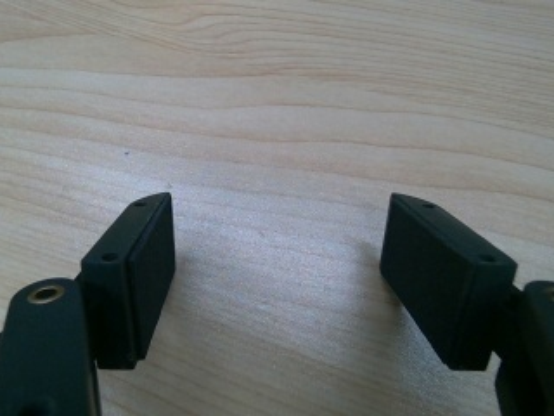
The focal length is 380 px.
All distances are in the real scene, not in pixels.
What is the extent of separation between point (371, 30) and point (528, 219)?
0.097m

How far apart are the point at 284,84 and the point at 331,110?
21 mm

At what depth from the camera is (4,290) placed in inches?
3.98

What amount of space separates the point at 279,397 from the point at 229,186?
63 mm

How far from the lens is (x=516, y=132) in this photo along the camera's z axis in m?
0.142

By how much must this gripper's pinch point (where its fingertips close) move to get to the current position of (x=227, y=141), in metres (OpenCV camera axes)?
(-0.018, -0.030, 0.018)

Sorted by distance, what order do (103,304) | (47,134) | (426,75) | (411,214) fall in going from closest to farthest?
(103,304), (411,214), (47,134), (426,75)

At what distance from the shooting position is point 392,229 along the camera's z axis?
0.092 m

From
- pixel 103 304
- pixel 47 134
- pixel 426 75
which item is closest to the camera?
pixel 103 304

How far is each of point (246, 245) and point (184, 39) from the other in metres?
0.096

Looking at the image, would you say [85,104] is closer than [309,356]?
No

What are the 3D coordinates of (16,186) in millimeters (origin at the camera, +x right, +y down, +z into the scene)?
(-86, -7, 117)

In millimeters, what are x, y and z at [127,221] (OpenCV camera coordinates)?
(-32, 3, 77)

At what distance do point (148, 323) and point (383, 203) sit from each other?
0.082 meters

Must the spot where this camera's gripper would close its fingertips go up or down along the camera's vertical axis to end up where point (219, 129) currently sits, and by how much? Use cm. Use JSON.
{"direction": "up", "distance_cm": 3.5}

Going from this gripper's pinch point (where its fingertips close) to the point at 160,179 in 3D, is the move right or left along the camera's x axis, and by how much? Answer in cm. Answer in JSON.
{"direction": "left", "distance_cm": 3.9}

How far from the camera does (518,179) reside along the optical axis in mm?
132

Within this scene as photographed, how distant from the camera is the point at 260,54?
0.152 metres

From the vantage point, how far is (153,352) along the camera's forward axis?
0.096 m

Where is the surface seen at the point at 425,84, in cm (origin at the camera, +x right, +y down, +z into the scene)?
(5.7, -4.8, 15.1)

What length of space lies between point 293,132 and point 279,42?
48 millimetres

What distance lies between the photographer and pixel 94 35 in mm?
152

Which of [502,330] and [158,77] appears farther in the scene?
[158,77]

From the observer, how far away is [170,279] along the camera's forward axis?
0.103 m

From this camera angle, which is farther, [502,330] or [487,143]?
[487,143]

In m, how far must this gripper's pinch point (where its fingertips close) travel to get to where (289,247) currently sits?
0.006

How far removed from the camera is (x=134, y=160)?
4.90 inches
